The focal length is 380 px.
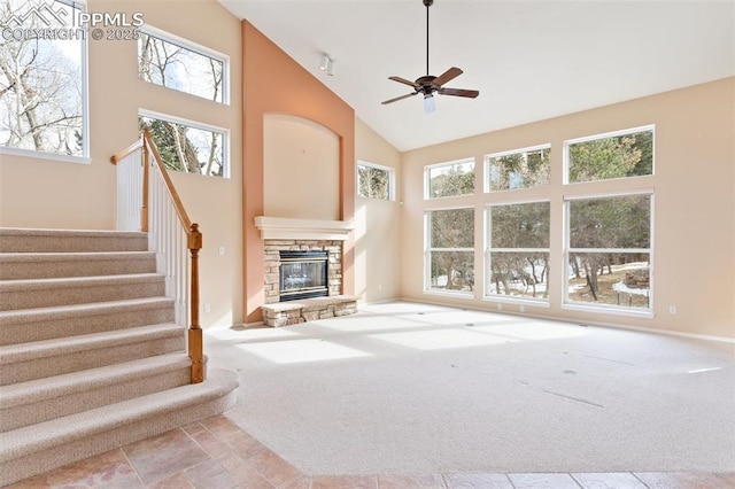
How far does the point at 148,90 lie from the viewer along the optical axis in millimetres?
5133

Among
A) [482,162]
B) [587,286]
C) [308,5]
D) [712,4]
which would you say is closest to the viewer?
[712,4]

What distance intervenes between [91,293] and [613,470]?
395 cm

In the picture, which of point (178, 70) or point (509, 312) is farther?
point (509, 312)

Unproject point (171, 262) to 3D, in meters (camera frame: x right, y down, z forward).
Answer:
(-1.77, 0.16, 3.43)

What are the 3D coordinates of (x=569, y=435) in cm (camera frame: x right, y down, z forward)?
(139, 132, 262)

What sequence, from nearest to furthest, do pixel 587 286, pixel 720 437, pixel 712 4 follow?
pixel 720 437, pixel 712 4, pixel 587 286

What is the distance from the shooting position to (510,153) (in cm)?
721

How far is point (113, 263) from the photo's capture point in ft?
11.5

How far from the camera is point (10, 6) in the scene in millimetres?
4281

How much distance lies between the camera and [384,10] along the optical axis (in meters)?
5.14

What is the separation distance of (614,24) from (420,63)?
2540 mm

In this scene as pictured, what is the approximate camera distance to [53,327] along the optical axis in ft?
9.00

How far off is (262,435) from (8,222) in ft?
12.5

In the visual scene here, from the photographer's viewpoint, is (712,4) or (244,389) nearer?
(244,389)

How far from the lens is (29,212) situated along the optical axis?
420 centimetres

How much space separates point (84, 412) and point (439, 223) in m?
7.07

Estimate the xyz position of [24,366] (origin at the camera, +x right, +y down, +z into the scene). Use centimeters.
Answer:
(-222, 79, 245)

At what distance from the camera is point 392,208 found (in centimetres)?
879

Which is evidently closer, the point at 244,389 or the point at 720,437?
the point at 720,437

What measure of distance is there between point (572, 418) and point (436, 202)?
5.87 metres

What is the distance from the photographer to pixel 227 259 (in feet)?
19.5

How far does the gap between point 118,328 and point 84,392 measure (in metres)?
0.65
